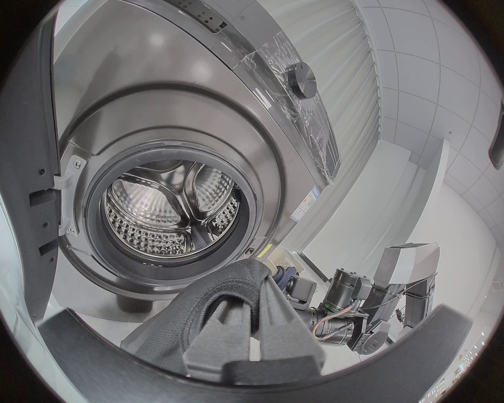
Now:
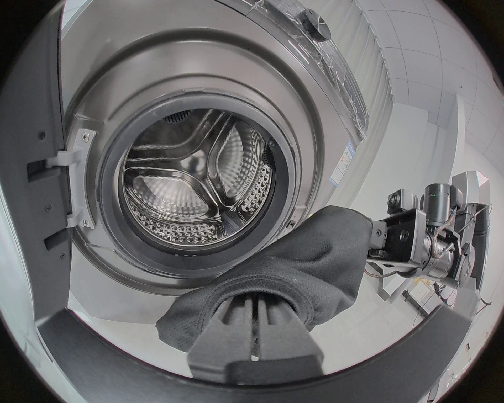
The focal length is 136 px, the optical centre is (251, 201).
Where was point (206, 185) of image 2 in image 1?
[181, 198]
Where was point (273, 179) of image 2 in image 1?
[239, 210]
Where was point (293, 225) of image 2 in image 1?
[251, 252]
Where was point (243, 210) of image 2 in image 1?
[213, 226]
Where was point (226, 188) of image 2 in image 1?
[200, 202]
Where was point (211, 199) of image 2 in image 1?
[184, 212]
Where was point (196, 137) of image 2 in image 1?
hidden
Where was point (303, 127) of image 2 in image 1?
[269, 175]
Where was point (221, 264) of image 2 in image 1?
[183, 278]
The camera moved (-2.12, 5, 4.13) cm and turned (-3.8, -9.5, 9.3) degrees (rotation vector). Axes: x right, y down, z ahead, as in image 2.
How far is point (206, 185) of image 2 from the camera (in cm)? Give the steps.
Match in image 1: (181, 198)
Lens distortion: too large to triangulate
Depth by eye: about 47.0 cm
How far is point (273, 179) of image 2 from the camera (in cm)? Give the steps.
Match in image 1: (239, 210)
Lens distortion: small
Corrected for the turn = (239, 210) rotated by (3.8, 9.5, -9.3) degrees = (262, 201)
Shift in y = 201 - 179 = 22 px
Pixels from centre = 201 - 201 = 0 px
Depth = (focal length * move down - pixels from centre * move ahead) / shift = (136 * 5 - 0 * 4.13) / 22 = (680 - 0) / 22 = 680 / 22 = 30.9 cm
